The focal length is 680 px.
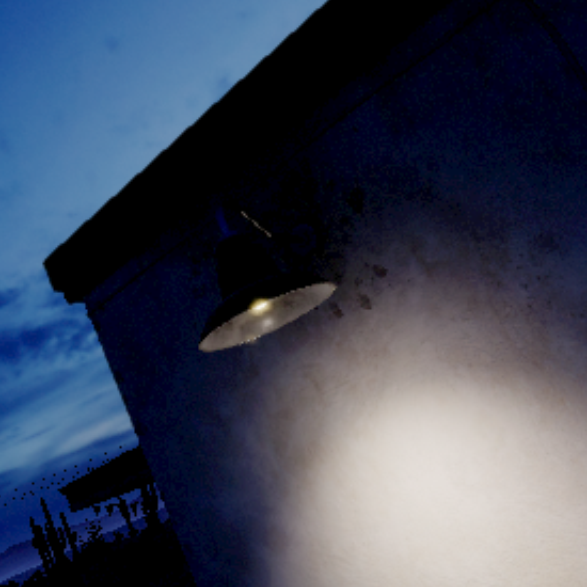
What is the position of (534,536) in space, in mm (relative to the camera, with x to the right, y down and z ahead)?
(724, 764, 2300)

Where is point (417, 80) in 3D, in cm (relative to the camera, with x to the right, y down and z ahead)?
(39, -71, 244)

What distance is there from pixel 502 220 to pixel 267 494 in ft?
4.46

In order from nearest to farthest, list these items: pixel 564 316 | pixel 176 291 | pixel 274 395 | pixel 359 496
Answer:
1. pixel 564 316
2. pixel 359 496
3. pixel 274 395
4. pixel 176 291

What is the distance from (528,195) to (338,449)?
3.57 ft

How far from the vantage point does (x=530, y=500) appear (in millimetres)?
2304

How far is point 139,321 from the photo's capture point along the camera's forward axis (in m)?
3.09

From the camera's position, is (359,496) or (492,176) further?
(359,496)

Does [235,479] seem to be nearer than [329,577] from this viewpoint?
No

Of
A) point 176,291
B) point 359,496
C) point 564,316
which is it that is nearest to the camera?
point 564,316

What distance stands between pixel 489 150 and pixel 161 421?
68.5 inches

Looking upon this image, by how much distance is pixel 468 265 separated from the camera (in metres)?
2.37

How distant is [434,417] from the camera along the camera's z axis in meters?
2.44

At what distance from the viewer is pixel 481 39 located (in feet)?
7.66

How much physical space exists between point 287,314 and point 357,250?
39 cm

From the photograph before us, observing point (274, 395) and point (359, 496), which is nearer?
point (359, 496)

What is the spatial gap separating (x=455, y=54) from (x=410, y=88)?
17cm

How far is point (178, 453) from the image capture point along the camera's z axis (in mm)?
3001

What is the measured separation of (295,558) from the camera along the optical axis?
272 centimetres

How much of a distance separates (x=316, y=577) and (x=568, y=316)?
1326mm

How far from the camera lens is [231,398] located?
9.34 feet

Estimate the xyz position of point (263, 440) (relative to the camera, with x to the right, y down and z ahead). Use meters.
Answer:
(-0.14, 0.60, 2.78)

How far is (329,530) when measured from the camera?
264cm
